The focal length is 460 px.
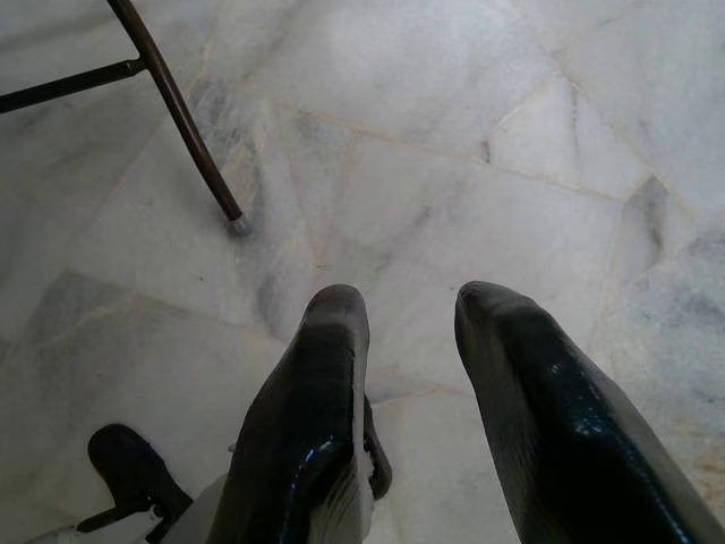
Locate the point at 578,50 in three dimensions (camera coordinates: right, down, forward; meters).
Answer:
(0.317, -0.320, 0.669)

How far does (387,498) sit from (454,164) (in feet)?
1.573

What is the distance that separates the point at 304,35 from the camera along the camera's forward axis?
2.264 feet

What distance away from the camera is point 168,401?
2.135 feet

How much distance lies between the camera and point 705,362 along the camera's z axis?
63.0 cm

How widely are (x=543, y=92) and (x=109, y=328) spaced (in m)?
0.724

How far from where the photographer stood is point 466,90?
0.672 metres

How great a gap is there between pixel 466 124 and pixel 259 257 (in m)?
0.360

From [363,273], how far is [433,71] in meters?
0.318

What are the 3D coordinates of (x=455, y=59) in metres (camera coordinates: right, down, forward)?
(0.138, -0.310, 0.677)

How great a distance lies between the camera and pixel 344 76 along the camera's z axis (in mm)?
683

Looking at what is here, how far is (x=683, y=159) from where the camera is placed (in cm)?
65.2

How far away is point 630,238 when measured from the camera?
646 millimetres

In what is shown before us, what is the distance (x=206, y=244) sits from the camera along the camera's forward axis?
66.7cm

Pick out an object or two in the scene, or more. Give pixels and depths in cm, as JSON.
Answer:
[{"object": "tiled floor", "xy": [454, 137], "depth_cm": 66.7}, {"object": "thin table leg", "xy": [180, 125], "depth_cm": 55.9}]
